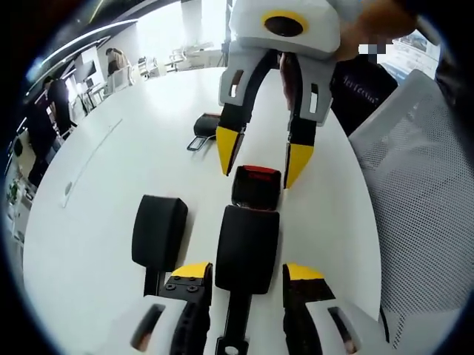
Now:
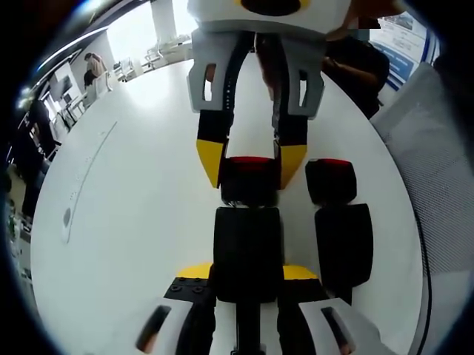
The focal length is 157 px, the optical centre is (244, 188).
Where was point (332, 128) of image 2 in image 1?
hidden
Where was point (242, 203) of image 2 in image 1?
moved
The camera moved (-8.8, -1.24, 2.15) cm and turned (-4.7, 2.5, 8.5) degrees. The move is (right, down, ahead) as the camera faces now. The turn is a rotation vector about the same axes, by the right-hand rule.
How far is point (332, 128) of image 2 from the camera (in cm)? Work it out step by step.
Same point in image 1: hidden, so can't triangulate
Depth by eye ≈ 20.6 cm
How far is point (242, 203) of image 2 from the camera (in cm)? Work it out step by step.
Same point in image 1: it moved, so can't triangulate
Depth by eye ≈ 13.1 cm
